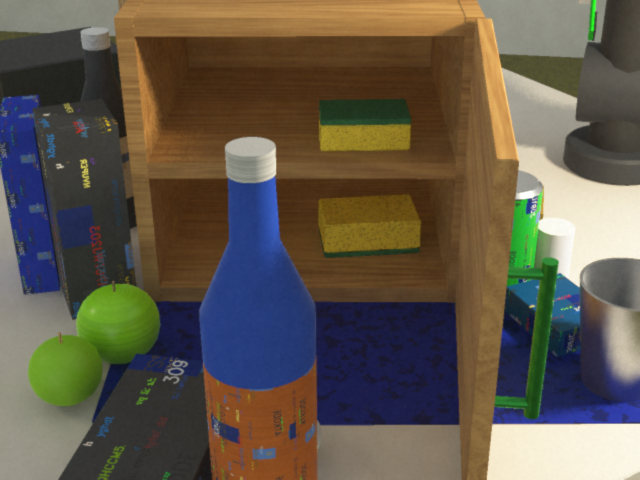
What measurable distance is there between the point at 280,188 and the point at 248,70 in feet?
0.488

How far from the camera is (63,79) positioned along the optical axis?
90.15 inches

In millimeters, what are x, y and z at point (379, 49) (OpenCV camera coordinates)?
(72, -229, 1140)

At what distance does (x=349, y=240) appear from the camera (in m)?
1.011

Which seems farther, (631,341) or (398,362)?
(398,362)

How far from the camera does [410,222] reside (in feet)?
3.309

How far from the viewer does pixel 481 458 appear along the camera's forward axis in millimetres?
668

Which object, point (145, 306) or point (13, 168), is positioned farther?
point (13, 168)

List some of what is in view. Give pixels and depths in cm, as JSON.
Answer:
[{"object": "bottle", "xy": [258, 336], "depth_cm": 58.6}, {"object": "box", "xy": [85, 197], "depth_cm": 89.4}]

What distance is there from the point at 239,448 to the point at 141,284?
412mm

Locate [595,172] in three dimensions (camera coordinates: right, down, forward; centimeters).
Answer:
(35.4, -8.7, 121.6)

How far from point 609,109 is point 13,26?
3.859 meters

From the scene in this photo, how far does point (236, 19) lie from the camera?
0.835 m

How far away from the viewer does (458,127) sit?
2.893ft

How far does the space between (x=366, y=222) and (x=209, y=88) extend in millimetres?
248

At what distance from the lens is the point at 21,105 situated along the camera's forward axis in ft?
3.178

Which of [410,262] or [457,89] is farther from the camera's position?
[410,262]

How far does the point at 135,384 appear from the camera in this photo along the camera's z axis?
0.755m
